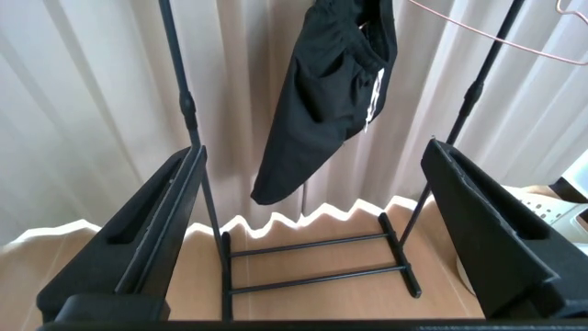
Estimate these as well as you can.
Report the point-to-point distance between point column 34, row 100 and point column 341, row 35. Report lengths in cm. 94 centimetres or so.
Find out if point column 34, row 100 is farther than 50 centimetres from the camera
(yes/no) Yes
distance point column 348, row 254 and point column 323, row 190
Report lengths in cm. roughly 31 centimetres
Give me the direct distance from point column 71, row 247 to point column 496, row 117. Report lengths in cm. ~196 centimetres
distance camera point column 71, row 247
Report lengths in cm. Close to 139 centimetres.
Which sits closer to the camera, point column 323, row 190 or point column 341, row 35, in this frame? Point column 341, row 35 is closer to the camera.
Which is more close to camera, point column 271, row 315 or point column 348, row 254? Point column 271, row 315 is closest.
